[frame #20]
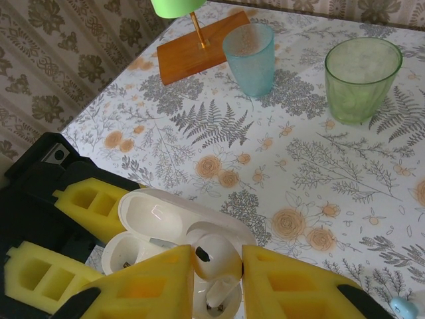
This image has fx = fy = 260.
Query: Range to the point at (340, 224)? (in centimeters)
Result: 31.2cm
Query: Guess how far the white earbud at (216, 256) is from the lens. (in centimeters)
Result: 8.5cm
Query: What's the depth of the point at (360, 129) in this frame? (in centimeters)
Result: 36.6cm
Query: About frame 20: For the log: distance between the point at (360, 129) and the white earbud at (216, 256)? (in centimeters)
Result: 35.7cm
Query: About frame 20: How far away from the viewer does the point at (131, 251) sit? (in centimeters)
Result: 11.5cm
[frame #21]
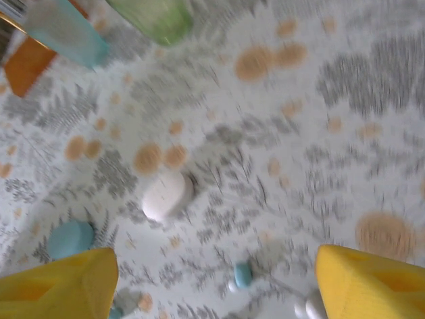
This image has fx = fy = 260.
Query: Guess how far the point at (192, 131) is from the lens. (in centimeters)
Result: 31.7cm
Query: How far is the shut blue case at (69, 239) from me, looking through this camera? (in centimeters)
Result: 31.8cm
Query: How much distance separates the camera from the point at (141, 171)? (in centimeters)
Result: 33.3cm
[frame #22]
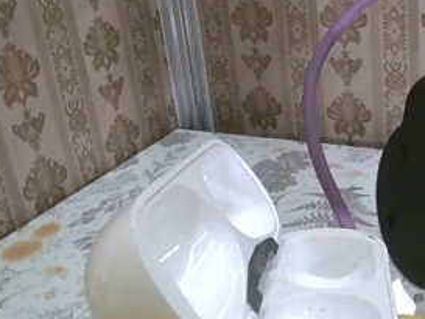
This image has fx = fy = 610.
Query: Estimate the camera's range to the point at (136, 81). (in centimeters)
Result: 88.8cm
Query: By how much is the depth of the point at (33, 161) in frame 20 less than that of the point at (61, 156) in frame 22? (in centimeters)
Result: 65.1cm
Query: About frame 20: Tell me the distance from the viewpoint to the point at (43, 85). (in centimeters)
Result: 57.7cm
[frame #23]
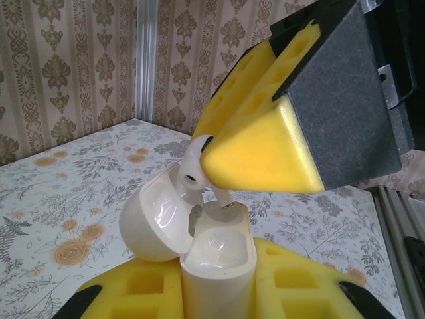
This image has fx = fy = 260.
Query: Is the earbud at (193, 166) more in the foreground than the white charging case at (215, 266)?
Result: No
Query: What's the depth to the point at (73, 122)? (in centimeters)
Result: 63.7cm
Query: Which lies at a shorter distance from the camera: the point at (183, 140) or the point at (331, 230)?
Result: The point at (331, 230)
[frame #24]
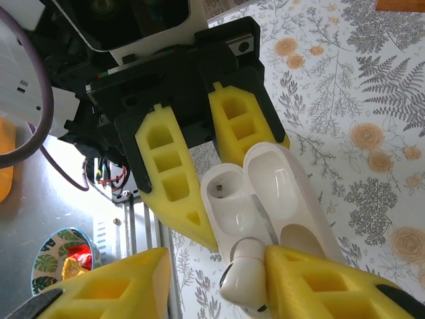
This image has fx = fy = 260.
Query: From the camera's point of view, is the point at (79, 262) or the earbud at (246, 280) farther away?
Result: The point at (79, 262)
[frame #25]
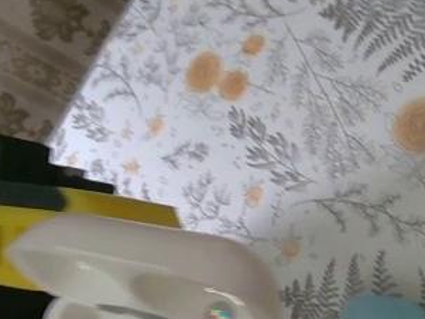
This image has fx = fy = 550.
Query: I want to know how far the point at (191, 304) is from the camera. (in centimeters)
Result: 10.3cm
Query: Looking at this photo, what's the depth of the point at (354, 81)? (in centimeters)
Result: 42.3cm
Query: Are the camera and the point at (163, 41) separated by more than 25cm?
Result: Yes
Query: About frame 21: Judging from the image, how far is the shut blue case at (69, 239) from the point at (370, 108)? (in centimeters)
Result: 35.7cm
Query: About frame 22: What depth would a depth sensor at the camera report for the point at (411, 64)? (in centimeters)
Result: 76.6cm
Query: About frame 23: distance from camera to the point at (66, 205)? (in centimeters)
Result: 42.5cm
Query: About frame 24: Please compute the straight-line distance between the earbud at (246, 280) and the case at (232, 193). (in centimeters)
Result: 3.6cm
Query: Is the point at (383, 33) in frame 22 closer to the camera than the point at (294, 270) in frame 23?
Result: No
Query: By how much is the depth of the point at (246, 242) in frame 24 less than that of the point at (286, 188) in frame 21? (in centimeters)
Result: 15.5cm
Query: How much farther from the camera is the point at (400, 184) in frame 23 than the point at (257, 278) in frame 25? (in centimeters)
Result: 55.6cm
